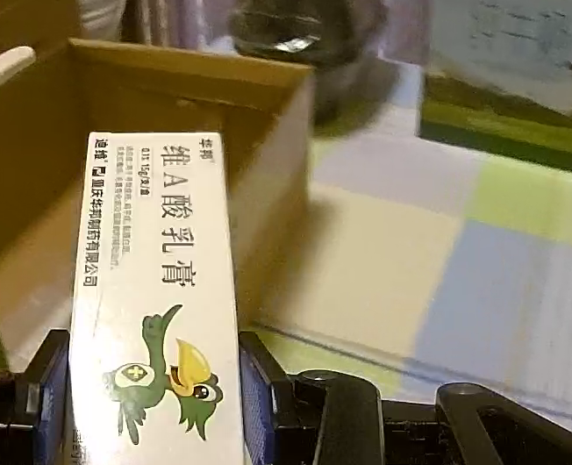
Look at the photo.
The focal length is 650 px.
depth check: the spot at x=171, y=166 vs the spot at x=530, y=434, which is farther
The spot at x=171, y=166.
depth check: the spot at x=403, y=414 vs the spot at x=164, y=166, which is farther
The spot at x=164, y=166.
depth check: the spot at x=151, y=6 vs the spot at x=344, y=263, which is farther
The spot at x=151, y=6.
